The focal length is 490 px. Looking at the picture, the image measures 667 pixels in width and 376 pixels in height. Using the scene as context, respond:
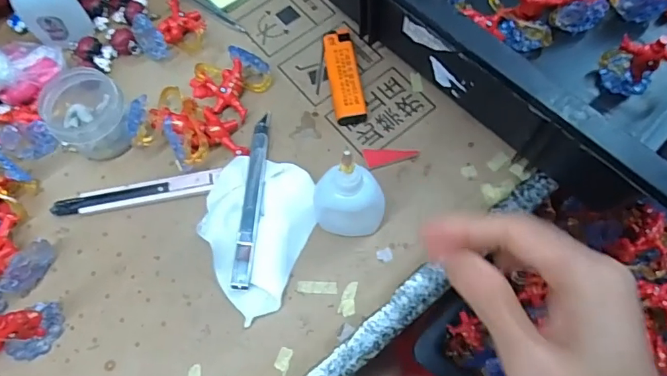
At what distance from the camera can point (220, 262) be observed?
320 mm

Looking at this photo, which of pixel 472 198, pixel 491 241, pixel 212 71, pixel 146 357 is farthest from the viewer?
pixel 212 71

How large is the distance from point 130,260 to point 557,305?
10.56 inches

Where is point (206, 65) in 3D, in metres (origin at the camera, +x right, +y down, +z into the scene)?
(-0.101, -0.097, 0.389)

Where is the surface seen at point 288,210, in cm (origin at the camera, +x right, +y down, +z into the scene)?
(-3.1, 1.5, 33.7)

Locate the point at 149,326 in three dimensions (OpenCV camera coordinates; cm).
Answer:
(-11.9, 9.0, 32.0)

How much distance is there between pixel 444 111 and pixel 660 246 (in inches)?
10.93

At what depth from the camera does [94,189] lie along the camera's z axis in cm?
35.8

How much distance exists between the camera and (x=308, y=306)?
0.320 m

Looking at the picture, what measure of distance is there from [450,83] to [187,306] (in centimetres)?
24.0

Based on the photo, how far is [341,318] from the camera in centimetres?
31.8

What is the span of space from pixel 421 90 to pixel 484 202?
101 mm

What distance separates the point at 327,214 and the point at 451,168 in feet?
0.344

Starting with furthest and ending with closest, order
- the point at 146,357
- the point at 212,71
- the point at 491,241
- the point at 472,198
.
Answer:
1. the point at 212,71
2. the point at 472,198
3. the point at 146,357
4. the point at 491,241

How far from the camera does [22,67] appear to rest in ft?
1.217

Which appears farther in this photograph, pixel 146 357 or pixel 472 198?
pixel 472 198

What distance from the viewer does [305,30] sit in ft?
1.351

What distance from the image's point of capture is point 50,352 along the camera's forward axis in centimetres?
31.5

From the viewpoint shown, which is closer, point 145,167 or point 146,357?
point 146,357

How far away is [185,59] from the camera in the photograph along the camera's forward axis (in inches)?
15.92

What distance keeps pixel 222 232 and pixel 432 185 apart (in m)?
0.150

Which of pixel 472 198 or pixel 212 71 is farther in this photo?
pixel 212 71

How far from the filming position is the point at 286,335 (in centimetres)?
31.3
